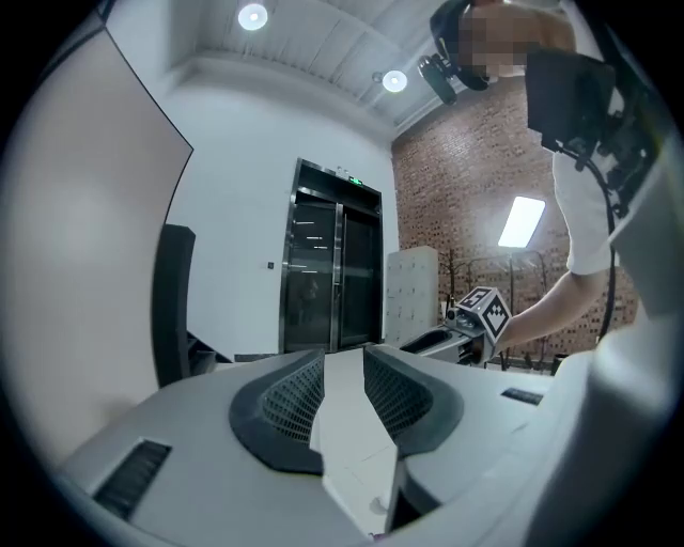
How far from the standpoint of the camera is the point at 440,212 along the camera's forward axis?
104.64 inches

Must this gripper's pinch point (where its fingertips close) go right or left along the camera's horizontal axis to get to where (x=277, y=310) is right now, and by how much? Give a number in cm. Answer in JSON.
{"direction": "left", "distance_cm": 93.0}

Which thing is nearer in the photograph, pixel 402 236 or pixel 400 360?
pixel 400 360

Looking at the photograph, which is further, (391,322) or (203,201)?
(391,322)

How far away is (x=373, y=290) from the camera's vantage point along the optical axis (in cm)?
319.5

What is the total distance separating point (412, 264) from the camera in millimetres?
2691

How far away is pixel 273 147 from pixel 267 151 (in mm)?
125

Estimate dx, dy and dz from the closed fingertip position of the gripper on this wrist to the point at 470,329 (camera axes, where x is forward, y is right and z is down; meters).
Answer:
(0.101, 0.196, 0.045)

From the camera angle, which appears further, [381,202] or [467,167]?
[381,202]

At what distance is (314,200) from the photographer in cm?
262.3

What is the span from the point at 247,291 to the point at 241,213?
42.53 inches

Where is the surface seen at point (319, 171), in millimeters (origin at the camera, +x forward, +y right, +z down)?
(2601, -437, -1732)

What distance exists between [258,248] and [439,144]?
404.2cm

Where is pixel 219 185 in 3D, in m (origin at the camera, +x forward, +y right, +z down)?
(1.793, -1.746, -1.177)

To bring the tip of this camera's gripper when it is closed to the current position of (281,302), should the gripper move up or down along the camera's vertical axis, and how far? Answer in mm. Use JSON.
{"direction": "down", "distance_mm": 427}

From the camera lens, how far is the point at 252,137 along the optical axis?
2027mm

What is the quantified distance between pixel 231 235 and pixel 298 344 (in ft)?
6.143

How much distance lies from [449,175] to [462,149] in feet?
2.041

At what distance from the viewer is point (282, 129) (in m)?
2.305

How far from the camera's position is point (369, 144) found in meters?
3.429

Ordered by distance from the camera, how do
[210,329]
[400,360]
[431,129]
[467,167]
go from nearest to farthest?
[400,360], [210,329], [467,167], [431,129]

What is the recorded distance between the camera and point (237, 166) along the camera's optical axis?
1.925 meters

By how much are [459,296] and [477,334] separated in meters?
2.669

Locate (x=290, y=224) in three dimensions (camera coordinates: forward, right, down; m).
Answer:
(2.309, -0.801, -0.658)

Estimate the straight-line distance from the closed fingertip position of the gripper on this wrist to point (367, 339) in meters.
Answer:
3.259

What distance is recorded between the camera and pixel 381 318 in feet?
9.898

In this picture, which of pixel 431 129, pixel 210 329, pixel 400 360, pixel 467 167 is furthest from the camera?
pixel 431 129
